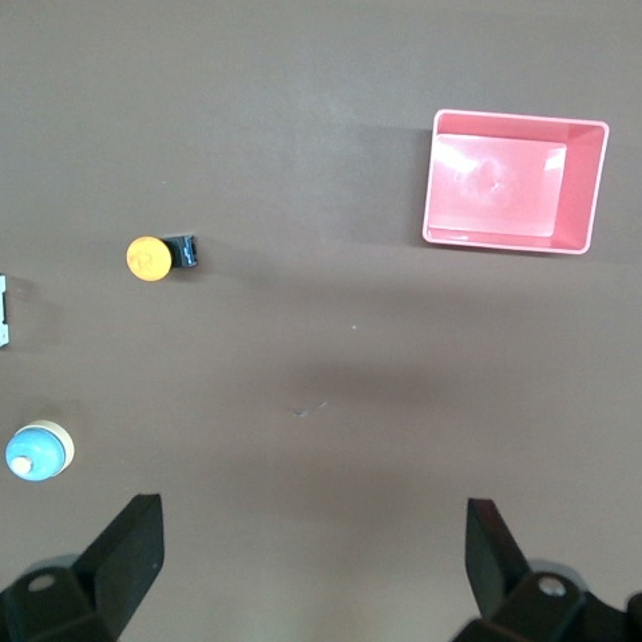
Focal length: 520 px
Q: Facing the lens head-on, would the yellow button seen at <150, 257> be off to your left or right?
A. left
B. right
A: B
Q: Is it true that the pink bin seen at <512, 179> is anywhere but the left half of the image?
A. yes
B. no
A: A
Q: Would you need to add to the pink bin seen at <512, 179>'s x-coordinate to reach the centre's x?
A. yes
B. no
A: B
